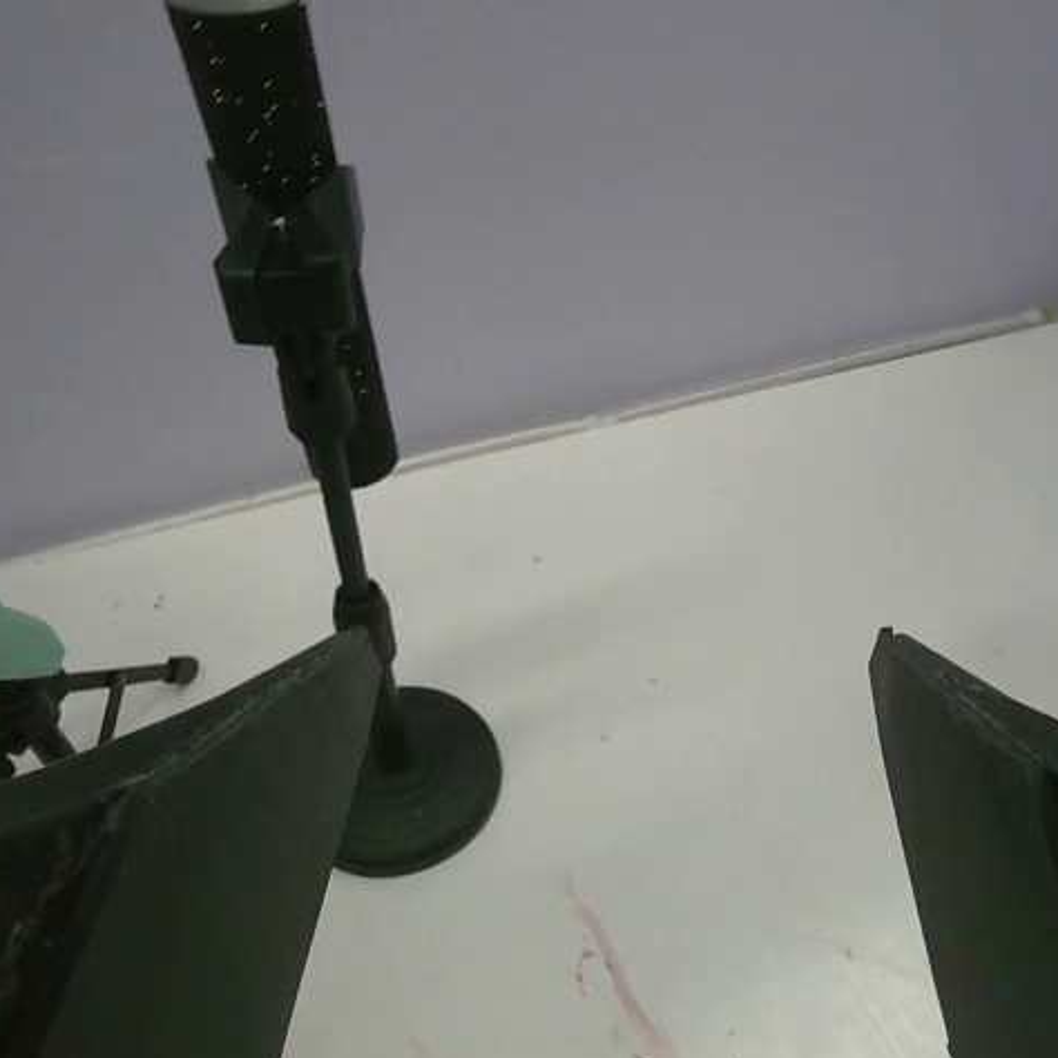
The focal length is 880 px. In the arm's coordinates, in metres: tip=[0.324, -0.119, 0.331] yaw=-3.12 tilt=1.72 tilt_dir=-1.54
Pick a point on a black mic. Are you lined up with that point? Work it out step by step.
Black mic: pixel (248, 56)
Going straight down, the gripper lands: below the image
Gap right in the image ≈ -0.116 m
Gap up in the image ≈ 0.183 m
Image right, in the arm's axes = (cos(yaw), sin(yaw)) = (cos(-3.12), sin(-3.12)) = (-1.000, -0.022)
Image up, in the arm's axes = (-sin(yaw), cos(yaw)) = (0.022, -1.000)
Move = gap right × image right + gap up × image up = -0.116 × (-1.000, -0.022) + 0.183 × (0.022, -1.000) = (0.120, -0.180) m
Target = tip + move = (0.324, -0.119) + (0.120, -0.180) = (0.444, -0.299) m
Length of the move = √(0.120² + (-0.180)²) = 0.216 m
Lined up (within 0.02 m)? 0.216 ≥ 0.02, so no
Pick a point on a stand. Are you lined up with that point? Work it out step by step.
Stand: pixel (427, 786)
Going straight down, the gripper lands: below the image
Gap right in the image ≈ -0.092 m
Gap up in the image ≈ 0.159 m
Image right, in the arm's axes = (cos(yaw), sin(yaw)) = (cos(-3.12), sin(-3.12)) = (-1.000, -0.022)
Image up, in the arm's axes = (-sin(yaw), cos(yaw)) = (0.022, -1.000)
Move = gap right × image right + gap up × image up = -0.092 × (-1.000, -0.022) + 0.159 × (0.022, -1.000) = (0.095, -0.157) m
Target = tip + move = (0.324, -0.119) + (0.095, -0.157) = (0.419, -0.276) m
Length of the move = √(0.095² + (-0.157)²) = 0.184 m
Lined up (within 0.02 m)? 0.184 ≥ 0.02, so no
